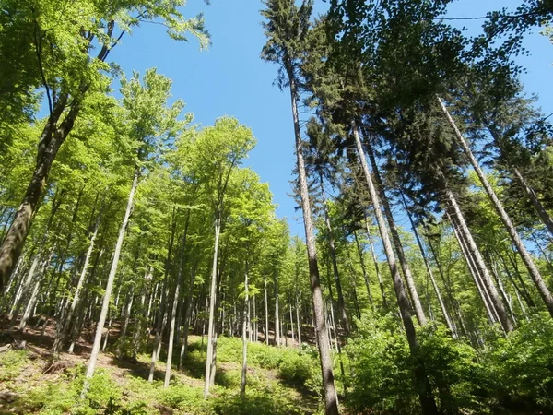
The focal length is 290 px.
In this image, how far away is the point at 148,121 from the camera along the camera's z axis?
11.8 meters

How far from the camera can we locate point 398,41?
7137mm

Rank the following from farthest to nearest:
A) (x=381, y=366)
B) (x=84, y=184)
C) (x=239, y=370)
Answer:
(x=239, y=370) > (x=84, y=184) > (x=381, y=366)

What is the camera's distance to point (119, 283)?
21734 mm

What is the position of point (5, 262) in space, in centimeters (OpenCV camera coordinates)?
(-551, 111, 580)

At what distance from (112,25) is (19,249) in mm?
7703

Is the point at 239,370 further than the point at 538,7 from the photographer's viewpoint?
Yes

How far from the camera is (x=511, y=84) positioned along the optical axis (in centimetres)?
680

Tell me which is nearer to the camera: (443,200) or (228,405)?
(228,405)

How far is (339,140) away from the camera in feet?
48.2

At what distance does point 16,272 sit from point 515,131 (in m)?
35.0

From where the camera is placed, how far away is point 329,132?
12344 mm

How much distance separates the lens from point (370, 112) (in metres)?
14.2

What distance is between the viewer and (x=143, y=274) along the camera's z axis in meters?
21.9

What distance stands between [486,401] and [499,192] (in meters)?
17.5

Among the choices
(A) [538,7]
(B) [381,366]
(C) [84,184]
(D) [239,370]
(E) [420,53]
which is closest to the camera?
(A) [538,7]

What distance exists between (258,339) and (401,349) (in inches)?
1161

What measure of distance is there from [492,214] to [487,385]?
17.0m

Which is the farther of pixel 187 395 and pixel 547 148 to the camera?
pixel 547 148

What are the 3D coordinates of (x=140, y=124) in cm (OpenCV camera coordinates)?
(-557, -342, 1170)

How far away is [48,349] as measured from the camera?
1457 cm

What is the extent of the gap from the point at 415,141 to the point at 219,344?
70.3 feet

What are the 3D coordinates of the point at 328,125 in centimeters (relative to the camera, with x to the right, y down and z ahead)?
(218, -342, 1197)
